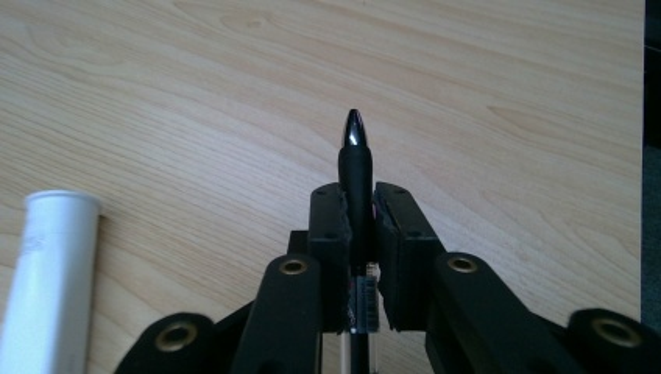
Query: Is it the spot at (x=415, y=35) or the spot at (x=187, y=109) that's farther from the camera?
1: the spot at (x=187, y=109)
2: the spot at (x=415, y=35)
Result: 2
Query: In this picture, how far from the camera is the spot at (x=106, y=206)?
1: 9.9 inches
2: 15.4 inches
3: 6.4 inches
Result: 3
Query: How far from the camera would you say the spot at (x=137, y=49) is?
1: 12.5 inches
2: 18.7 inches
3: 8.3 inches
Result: 3
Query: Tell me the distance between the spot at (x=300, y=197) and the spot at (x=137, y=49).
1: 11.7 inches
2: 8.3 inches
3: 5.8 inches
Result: 3
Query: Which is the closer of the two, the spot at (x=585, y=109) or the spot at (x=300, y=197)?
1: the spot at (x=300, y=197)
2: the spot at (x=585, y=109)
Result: 1
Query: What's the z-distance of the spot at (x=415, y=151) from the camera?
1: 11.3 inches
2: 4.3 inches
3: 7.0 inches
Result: 3
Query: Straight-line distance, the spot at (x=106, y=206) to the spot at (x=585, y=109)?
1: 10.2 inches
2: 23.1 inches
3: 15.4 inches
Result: 1
